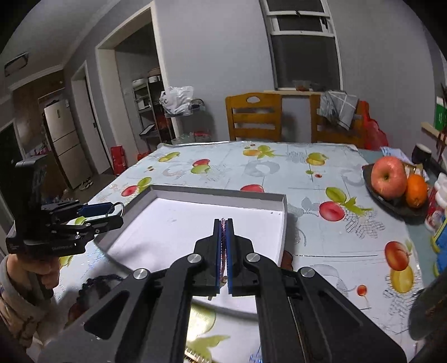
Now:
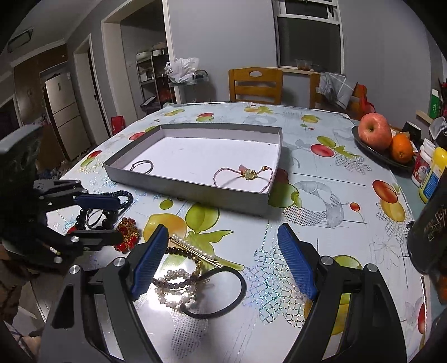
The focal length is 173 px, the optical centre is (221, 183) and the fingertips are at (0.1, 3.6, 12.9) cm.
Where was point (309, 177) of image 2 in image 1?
[316, 258]
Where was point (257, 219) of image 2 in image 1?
[254, 323]
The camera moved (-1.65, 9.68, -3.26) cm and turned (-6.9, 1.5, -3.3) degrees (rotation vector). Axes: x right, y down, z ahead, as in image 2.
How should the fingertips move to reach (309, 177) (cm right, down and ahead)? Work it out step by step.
Same point in image 1: (316, 258)
Lens distortion: too large to triangulate
Depth by eye ≈ 24.4 cm
Right of the camera ≈ 13.7 cm
Down from the camera ≈ -1.0 cm
Offset = (right, down, depth) - fingertips = (13.7, -1.0, 24.4) - (0.1, 3.6, 12.9) = (13.6, -4.6, 11.5) cm
Would closing now pinch that exact spot? no
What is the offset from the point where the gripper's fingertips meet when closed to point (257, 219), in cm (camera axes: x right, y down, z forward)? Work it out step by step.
Same point in image 1: (254, 323)
Lens distortion: too large to triangulate
Depth by eye ≈ 19.3 cm
Right of the camera ≈ 4.1 cm
Down from the camera ≈ 4.2 cm
Offset = (right, down, depth) - fingertips = (4.1, 4.2, 19.3) - (0.1, 3.6, 12.9) = (4.0, 0.6, 6.4) cm
Would closing now pinch that exact spot? no
